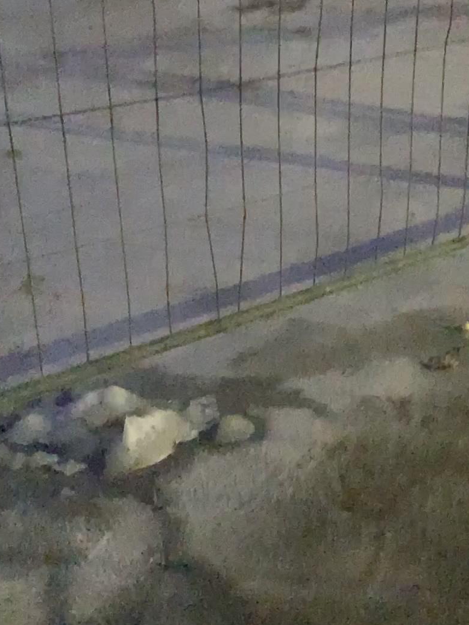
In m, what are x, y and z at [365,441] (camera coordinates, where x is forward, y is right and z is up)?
(2.16, 0.29, -0.29)

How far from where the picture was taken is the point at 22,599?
1.80m

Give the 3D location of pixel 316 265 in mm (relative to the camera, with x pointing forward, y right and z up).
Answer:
(2852, 243, 141)

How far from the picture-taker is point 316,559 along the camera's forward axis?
1866 mm

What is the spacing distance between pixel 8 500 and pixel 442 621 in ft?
2.94

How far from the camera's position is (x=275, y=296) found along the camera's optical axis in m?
2.72

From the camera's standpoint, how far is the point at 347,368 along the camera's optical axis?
7.90 ft

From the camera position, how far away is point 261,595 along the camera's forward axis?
5.89ft

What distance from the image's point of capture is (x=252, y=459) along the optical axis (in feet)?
6.96

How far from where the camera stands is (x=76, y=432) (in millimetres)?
2212

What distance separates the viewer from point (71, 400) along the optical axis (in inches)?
90.9

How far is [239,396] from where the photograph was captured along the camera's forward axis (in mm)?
2320

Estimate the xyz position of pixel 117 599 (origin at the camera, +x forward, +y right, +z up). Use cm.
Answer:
(180, -21, -52)
